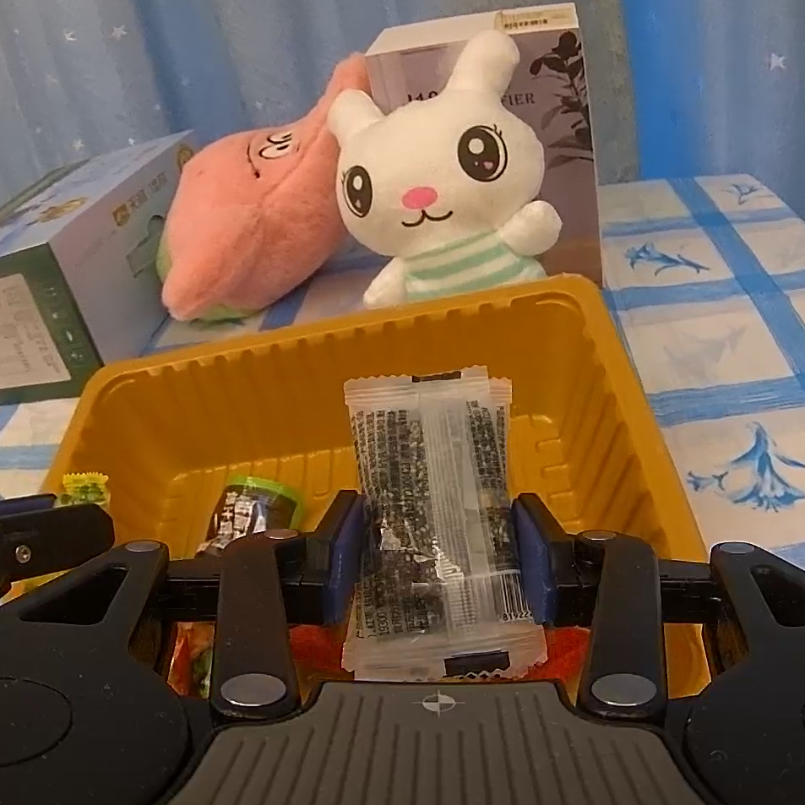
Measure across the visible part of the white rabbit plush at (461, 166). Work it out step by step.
True size ≈ 11.9 cm
Opposite edges: (338, 198), (541, 146)
Size in the image = √((541 − 338)² + (198 − 146)²) = 210 px
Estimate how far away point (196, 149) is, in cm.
58.5
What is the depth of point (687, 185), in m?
0.552
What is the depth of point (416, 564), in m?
0.129
